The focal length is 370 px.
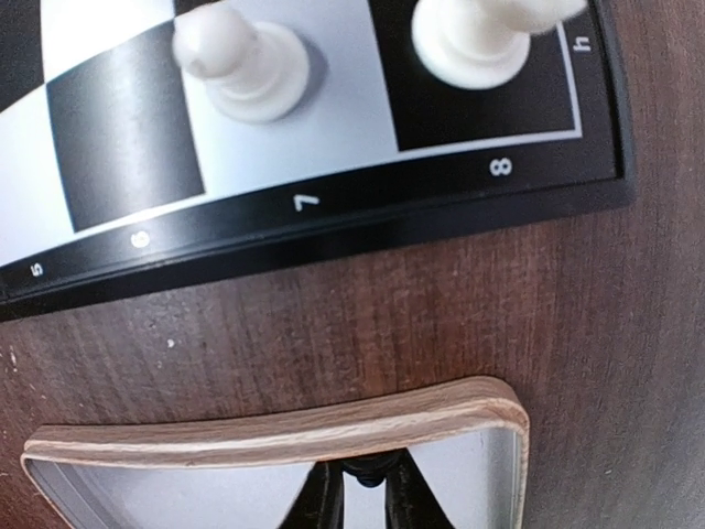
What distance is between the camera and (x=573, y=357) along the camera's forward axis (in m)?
0.085

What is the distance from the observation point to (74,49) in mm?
49

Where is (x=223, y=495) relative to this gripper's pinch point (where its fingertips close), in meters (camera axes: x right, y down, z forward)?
(-0.045, 0.021, 0.007)

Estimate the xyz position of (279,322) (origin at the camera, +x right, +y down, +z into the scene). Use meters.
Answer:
(-0.018, 0.013, 0.081)

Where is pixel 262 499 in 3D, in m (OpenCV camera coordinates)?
(-0.030, 0.075, 0.099)

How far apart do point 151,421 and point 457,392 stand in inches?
3.37

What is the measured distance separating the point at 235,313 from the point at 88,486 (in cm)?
11.4

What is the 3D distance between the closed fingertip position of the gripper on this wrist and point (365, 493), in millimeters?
16

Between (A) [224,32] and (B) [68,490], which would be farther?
(B) [68,490]

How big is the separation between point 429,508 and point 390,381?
0.032 metres

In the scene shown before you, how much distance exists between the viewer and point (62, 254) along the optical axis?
0.197 ft

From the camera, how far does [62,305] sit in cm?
6.5

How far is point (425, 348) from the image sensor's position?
3.28 inches

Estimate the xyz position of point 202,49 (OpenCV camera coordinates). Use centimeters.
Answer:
(-1.5, -2.1, 3.0)

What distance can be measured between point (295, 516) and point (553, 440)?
0.078 metres

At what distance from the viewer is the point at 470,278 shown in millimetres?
79

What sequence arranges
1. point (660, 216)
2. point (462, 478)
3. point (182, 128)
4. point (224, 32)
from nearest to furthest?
point (224, 32) < point (182, 128) < point (660, 216) < point (462, 478)

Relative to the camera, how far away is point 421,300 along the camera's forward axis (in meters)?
0.080

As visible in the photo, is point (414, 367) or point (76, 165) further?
point (414, 367)

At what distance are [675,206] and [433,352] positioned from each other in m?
0.076

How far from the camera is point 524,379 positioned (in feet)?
0.283

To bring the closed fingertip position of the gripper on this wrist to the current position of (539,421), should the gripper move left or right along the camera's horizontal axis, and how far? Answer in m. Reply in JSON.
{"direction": "right", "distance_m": 0.049}

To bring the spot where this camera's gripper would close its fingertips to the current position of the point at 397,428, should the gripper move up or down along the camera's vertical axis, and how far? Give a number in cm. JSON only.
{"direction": "up", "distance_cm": 1.8}

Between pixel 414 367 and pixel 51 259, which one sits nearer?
pixel 51 259

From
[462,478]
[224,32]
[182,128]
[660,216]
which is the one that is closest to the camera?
[224,32]

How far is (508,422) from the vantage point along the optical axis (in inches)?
2.88

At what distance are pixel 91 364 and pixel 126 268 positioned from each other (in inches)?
1.96
